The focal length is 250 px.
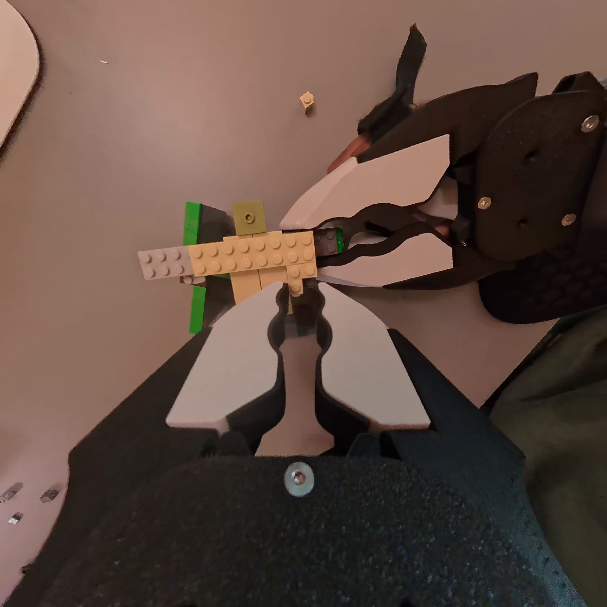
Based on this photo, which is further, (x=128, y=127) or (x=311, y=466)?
(x=128, y=127)

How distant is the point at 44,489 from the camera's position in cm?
27.8

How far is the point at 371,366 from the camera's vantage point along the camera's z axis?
7.9cm

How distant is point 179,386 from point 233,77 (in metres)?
0.227

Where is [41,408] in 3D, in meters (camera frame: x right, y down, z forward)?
(-0.259, 0.104, 0.252)

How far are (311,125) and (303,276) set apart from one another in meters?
0.141

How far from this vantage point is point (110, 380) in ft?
0.818

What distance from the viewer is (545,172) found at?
11.5 cm

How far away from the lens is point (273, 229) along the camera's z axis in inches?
8.73

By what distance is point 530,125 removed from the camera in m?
0.106

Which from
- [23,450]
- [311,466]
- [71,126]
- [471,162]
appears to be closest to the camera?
[311,466]

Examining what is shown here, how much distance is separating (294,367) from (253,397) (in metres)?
0.196

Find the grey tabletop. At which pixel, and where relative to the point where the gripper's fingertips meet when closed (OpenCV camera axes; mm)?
(131,131), offset (-130, -122, 51)

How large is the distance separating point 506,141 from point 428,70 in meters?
0.141

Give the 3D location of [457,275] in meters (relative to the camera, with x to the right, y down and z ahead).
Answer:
(0.090, -0.017, 0.150)

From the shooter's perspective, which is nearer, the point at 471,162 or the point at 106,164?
the point at 471,162

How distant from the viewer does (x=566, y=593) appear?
0.040m

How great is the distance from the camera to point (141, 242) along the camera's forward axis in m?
0.217

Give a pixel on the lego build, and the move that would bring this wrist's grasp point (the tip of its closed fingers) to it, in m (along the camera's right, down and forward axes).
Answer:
(253, 259), offset (-0.026, -0.014, -0.007)
